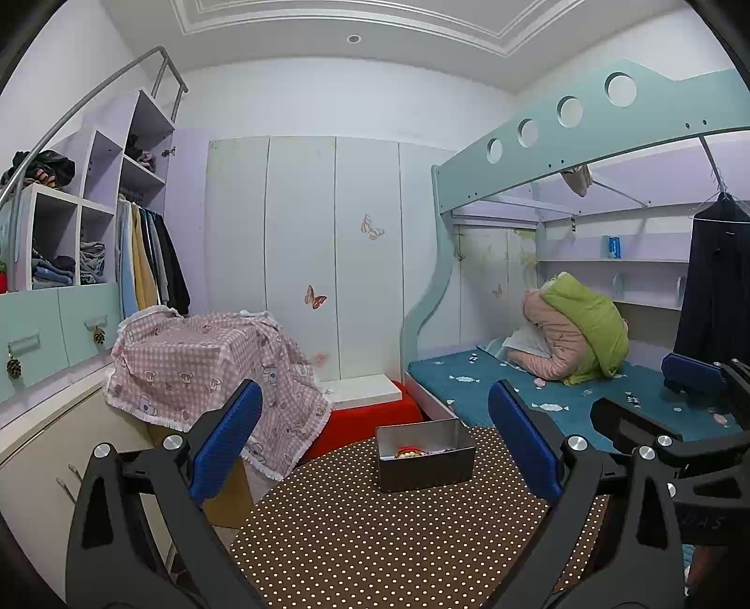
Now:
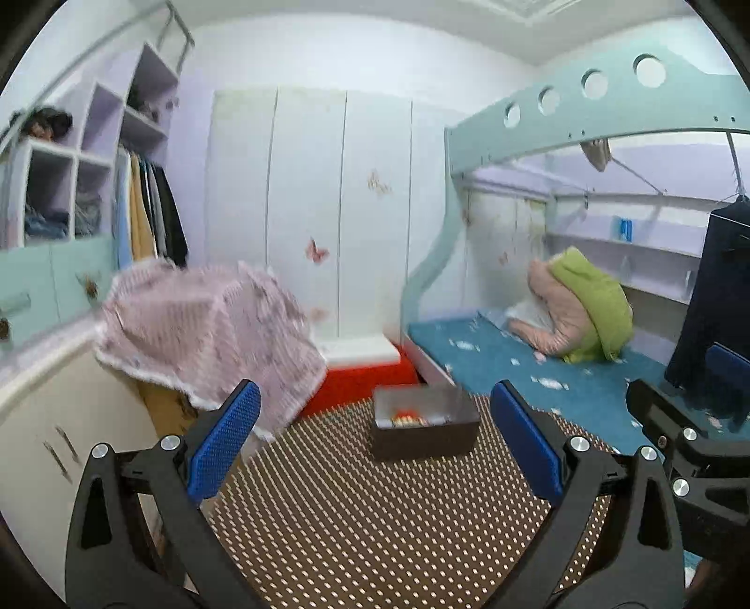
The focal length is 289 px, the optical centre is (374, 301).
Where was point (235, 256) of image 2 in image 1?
[236, 303]
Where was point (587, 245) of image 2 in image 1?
[577, 267]
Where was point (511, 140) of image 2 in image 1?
[494, 176]
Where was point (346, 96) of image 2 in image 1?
[335, 141]
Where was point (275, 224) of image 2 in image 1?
[274, 272]
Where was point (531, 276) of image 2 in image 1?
[526, 305]
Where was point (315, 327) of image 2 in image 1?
[318, 371]
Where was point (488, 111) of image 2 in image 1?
[472, 148]
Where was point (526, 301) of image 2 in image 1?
[523, 330]
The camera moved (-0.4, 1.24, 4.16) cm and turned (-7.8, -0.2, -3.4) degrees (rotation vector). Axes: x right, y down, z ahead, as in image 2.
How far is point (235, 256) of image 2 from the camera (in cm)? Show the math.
Same point in image 1: (236, 303)
Lens distortion: too large to triangulate
Depth by eye: about 140.0 cm
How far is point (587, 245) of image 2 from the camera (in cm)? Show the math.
Same point in image 1: (577, 267)
Lens distortion: too large to triangulate
Depth by eye: about 149.1 cm
